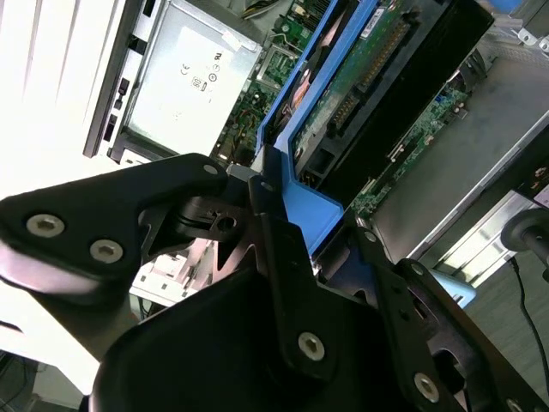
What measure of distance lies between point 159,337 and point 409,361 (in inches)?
2.05

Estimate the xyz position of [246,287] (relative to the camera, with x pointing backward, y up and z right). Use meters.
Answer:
(-0.080, -0.020, -0.006)

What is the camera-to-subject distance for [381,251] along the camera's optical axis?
12.0 cm

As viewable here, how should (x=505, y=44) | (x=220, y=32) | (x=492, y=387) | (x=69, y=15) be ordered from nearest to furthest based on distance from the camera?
(x=492, y=387)
(x=220, y=32)
(x=505, y=44)
(x=69, y=15)

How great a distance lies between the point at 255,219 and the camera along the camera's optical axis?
0.098 m

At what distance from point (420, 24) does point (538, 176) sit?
1.631 feet

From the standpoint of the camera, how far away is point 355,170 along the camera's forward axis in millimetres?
133

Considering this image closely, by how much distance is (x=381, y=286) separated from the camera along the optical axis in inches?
3.71

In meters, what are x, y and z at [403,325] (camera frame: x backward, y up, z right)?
(-0.082, -0.030, 0.032)

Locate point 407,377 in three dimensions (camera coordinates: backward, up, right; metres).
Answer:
(-0.069, -0.036, 0.027)

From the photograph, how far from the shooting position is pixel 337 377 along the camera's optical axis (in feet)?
0.223

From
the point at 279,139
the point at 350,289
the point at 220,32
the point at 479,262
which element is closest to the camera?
the point at 350,289

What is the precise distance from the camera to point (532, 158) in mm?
296

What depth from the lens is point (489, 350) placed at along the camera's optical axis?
0.303ft

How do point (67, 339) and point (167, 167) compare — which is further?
point (167, 167)

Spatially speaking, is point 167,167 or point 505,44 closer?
point 167,167

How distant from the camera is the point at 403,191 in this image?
0.458 metres

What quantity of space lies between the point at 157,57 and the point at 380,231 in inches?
13.69

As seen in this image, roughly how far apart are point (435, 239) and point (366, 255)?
270 millimetres

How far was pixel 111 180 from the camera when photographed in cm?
8.4

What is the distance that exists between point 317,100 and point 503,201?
0.498m

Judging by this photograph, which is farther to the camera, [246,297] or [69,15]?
[69,15]

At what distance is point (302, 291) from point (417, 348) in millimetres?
30
